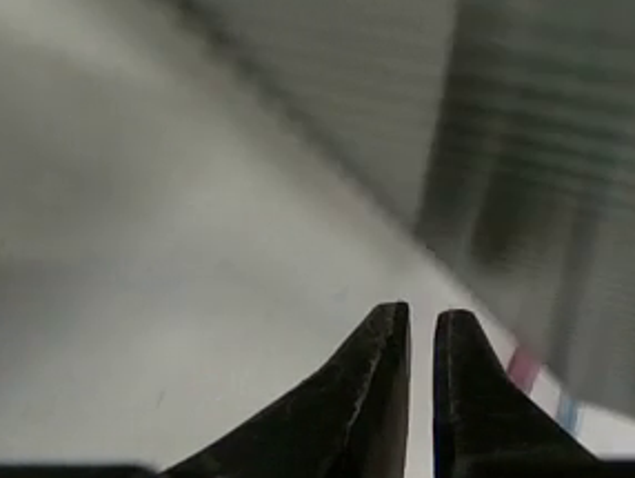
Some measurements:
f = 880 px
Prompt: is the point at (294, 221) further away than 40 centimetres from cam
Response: No.

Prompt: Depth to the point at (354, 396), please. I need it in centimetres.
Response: Roughly 10.2 centimetres.

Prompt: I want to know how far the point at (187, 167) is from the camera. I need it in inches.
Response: Roughly 6.9 inches.

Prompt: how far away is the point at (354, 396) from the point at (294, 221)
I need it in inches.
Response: Roughly 4.3 inches.

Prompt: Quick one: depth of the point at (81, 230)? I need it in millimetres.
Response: Roughly 158 millimetres.

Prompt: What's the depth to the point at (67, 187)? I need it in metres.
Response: Roughly 0.154 metres.

